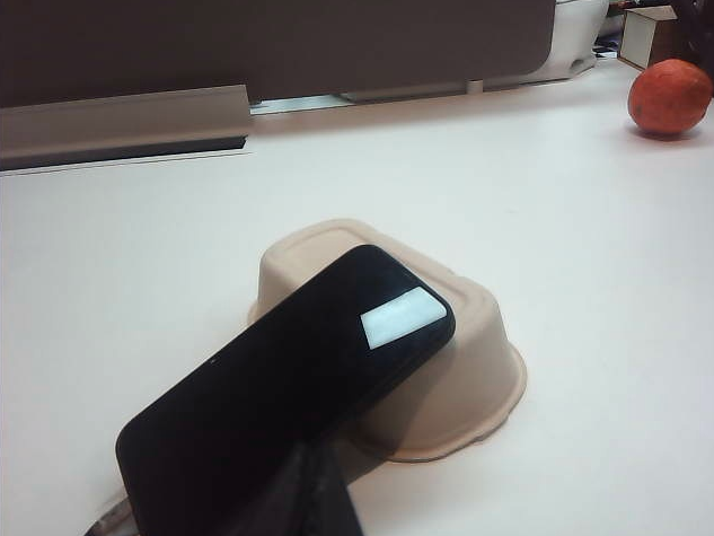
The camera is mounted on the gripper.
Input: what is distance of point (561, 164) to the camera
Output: It's roughly 0.529 m from the lens.
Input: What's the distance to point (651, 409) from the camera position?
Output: 0.264 m, roughly.
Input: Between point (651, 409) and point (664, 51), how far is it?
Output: About 0.727 m.
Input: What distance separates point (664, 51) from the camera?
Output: Estimated at 0.779 m.
